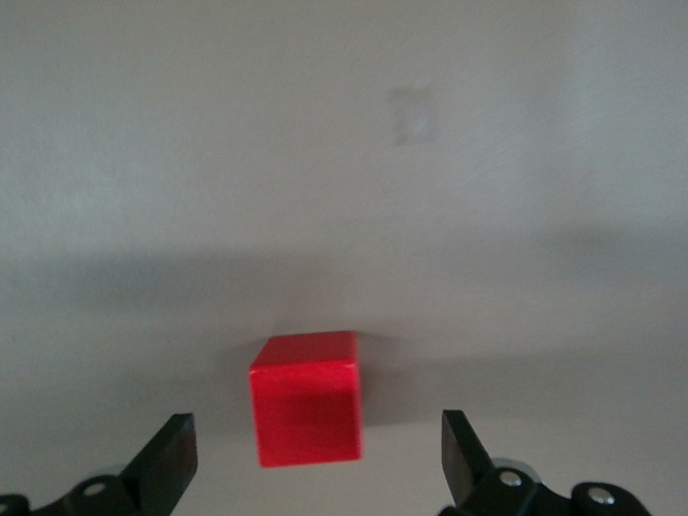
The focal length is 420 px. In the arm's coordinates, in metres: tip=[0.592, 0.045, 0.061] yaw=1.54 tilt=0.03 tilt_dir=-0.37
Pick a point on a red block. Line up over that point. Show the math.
Red block: pixel (304, 375)
Spot straight below the gripper: (324, 396)
Error right in the image ≈ -0.008 m
Error up in the image ≈ 0.010 m
Image right, in the arm's axes = (cos(yaw), sin(yaw)) = (cos(1.54), sin(1.54)) = (0.031, 1.000)
Image up, in the arm's axes = (-sin(yaw), cos(yaw)) = (-1.000, 0.031)
Move = error right × image right + error up × image up = -0.008 × (0.031, 1.000) + 0.010 × (-1.000, 0.031) = (-0.010, -0.008) m
Target = tip + move = (0.592, 0.045) + (-0.010, -0.008) = (0.582, 0.037) m
Distance to move = √((-0.010)² + (-0.008)²) = 0.013 m
Lined up before the move (within 0.02 m)? 0.013 < 0.02, so yes
